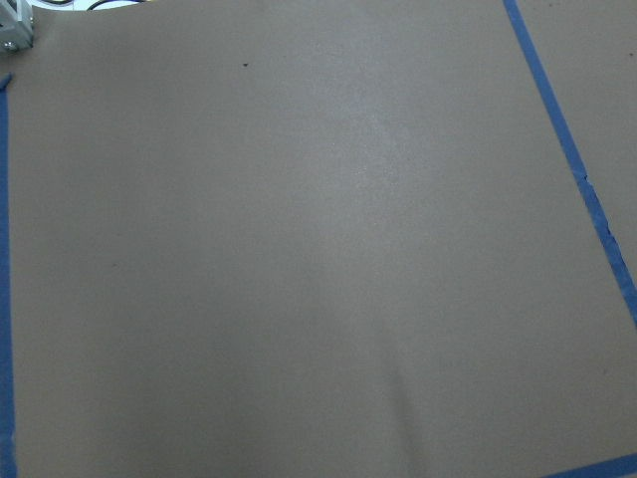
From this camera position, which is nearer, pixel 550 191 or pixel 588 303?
pixel 588 303

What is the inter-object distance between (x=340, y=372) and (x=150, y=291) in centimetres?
13.5

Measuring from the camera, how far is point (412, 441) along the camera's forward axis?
0.274m

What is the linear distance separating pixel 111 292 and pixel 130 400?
0.071 meters

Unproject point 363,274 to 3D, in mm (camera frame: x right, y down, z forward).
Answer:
(29, 24, 305)

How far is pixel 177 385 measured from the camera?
0.285 metres

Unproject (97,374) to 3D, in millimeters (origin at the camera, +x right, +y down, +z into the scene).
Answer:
(-139, 86, 288)

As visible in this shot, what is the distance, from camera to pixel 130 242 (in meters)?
0.314

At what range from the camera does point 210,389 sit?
284 mm

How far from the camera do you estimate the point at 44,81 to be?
35.3 centimetres

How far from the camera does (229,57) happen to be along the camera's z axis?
14.07 inches

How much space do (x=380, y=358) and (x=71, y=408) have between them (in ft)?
0.633

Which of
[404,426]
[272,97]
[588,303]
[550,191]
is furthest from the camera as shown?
[272,97]

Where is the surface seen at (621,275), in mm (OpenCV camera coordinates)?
(199, 25, 302)

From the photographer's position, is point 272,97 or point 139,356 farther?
point 272,97

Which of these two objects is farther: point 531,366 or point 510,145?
point 510,145

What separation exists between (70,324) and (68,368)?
28mm

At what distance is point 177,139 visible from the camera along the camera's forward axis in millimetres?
337

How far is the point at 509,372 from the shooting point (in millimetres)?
285

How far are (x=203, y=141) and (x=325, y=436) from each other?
217 millimetres

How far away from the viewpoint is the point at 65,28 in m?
0.368

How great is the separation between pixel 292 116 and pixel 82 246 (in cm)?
17.3

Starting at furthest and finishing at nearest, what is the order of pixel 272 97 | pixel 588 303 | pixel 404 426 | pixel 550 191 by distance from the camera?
pixel 272 97, pixel 550 191, pixel 588 303, pixel 404 426
